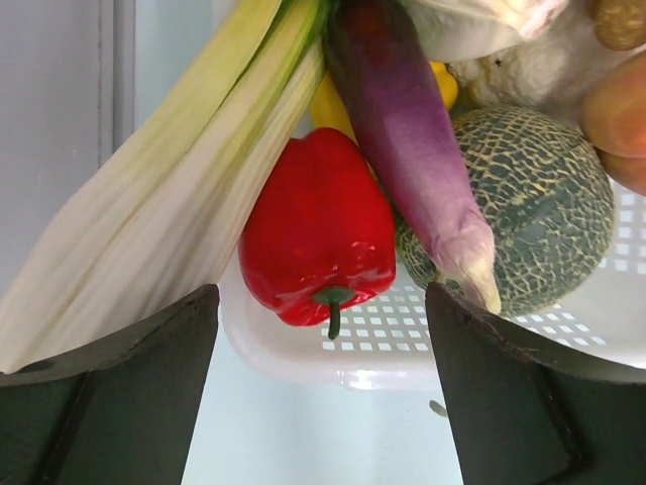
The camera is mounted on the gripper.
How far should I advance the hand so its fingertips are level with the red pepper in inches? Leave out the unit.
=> 0.8
